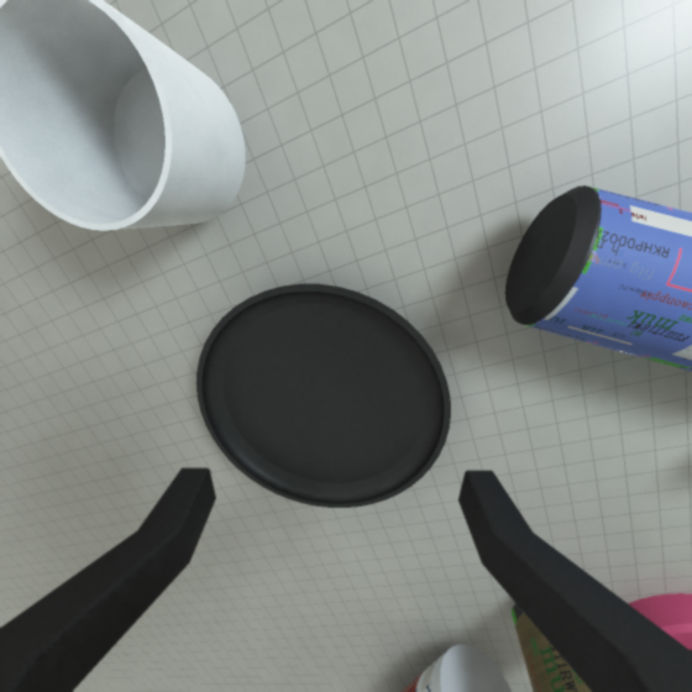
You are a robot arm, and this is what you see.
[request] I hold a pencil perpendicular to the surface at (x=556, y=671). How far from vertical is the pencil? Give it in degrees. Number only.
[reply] 90
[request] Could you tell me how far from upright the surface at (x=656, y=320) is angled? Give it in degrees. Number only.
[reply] 70
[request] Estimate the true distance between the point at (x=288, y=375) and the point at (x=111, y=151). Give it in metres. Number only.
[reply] 0.140
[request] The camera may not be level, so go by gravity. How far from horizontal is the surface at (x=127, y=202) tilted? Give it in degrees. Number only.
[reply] 89
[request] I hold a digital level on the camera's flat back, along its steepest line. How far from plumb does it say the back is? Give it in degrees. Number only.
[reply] 66
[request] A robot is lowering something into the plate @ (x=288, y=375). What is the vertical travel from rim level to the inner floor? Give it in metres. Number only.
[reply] 0.009
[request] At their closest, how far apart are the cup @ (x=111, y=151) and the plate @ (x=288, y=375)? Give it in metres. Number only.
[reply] 0.042
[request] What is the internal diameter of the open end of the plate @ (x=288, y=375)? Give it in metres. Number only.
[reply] 0.141
